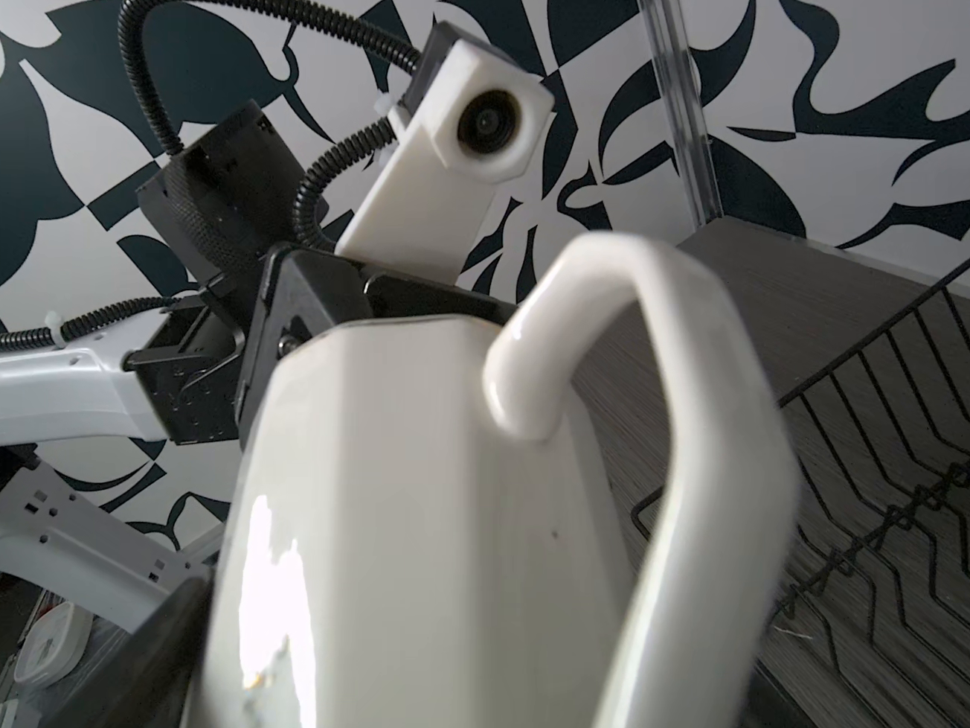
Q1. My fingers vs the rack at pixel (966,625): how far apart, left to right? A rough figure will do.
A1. From here, 34 centimetres to the right.

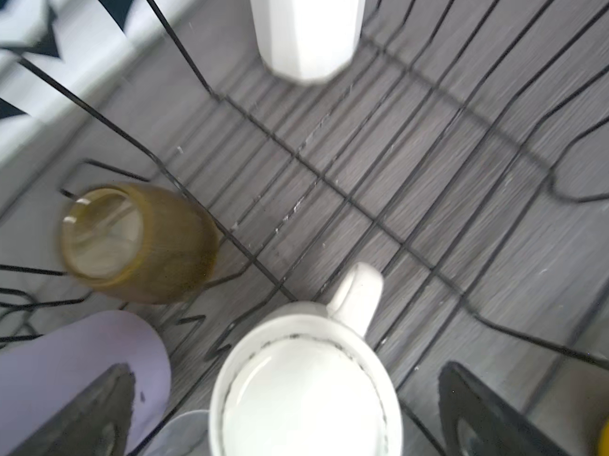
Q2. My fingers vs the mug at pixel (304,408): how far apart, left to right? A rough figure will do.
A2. From here, 1 centimetre to the right.

